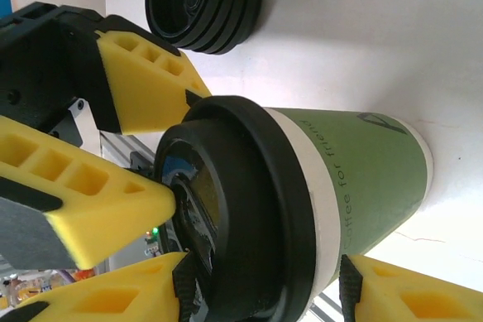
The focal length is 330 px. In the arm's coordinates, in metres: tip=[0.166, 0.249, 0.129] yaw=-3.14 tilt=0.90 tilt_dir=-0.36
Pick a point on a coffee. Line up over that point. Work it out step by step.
Coffee: pixel (356, 177)
Spot straight below the gripper: (267, 268)
Gap right in the picture ≈ 0.004 m
Gap up in the picture ≈ 0.022 m
Picture right, in the arm's axes = (cos(yaw), sin(yaw)) = (cos(-3.14), sin(-3.14)) = (-1.000, -0.002)
Picture up, in the arm's axes = (-sin(yaw), cos(yaw)) = (0.002, -1.000)
Move = gap right × picture right + gap up × picture up = 0.004 × (-1.000, -0.002) + 0.022 × (0.002, -1.000) = (-0.004, -0.022) m
Goal = tip + move = (0.166, 0.249) + (-0.004, -0.022) = (0.162, 0.227) m
Length of the move = √((-0.004)² + (-0.022)²) = 0.022 m
Lined up to begin with (within 0.02 m)? 0.022 ≥ 0.02, so no
